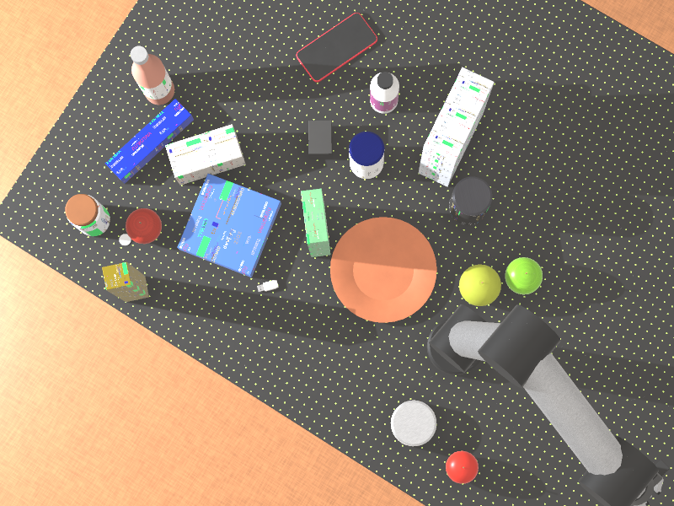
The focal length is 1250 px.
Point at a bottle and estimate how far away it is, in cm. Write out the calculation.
Pixel: (152, 76)
Edge pixels: (137, 82), (163, 67)
Apparent size = sqrt((163 - 137)**2 + (82 - 67)**2) = 30 px
True size ~ 5.6 cm
Distance = focal length * true size / apparent size = 1250 * 5.6 / 30 = 233.3 cm
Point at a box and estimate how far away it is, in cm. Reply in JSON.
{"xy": [125, 282], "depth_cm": 222.8}
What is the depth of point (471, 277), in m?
2.33
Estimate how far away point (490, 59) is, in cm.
246.8
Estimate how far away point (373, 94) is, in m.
2.36
